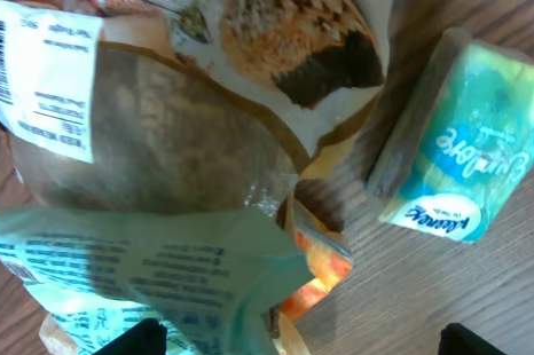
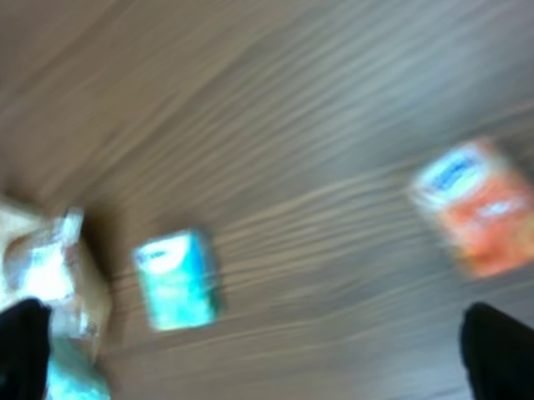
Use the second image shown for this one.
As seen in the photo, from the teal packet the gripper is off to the right.
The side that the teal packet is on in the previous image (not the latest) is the right.
